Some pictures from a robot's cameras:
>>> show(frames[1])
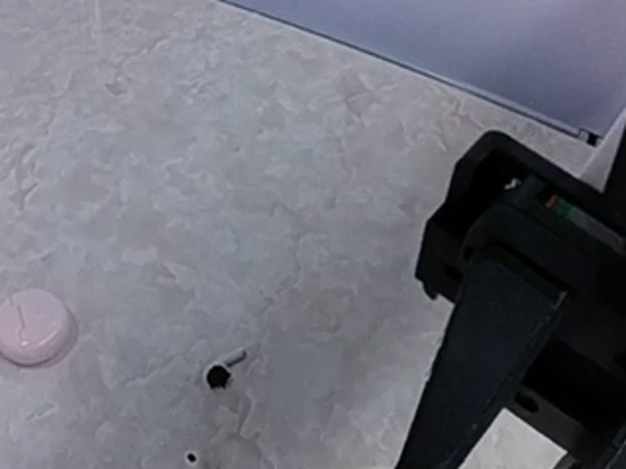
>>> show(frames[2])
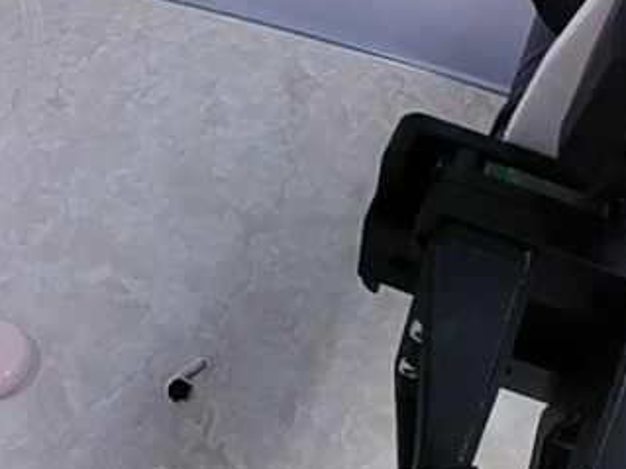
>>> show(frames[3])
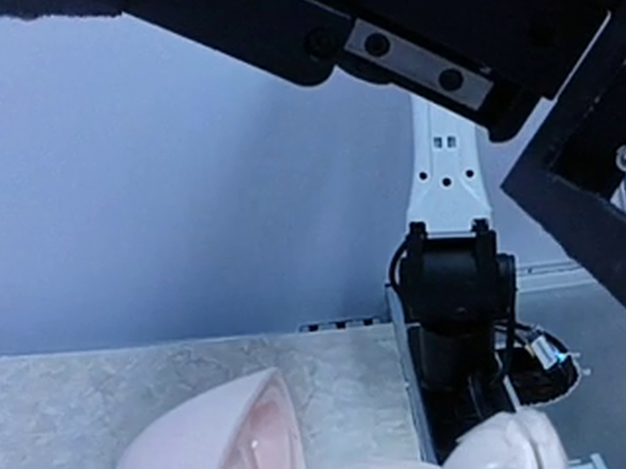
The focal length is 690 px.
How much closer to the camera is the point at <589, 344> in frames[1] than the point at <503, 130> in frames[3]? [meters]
0.026 m
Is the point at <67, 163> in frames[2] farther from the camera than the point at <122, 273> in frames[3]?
no
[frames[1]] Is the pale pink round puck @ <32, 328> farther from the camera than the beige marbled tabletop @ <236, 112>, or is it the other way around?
the beige marbled tabletop
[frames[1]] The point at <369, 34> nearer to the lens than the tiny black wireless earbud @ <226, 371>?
no
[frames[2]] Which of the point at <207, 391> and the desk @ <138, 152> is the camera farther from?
the desk @ <138, 152>
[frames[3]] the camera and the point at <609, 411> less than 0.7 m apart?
yes
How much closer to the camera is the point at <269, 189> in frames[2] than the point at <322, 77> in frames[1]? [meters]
0.100 m
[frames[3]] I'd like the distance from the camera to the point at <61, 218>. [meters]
0.753 m
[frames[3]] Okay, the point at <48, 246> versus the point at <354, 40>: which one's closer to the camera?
the point at <354, 40>
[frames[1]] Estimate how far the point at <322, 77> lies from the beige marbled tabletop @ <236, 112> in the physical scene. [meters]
0.093 m
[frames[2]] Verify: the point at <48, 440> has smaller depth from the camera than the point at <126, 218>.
yes
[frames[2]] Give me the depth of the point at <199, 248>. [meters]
0.464 m
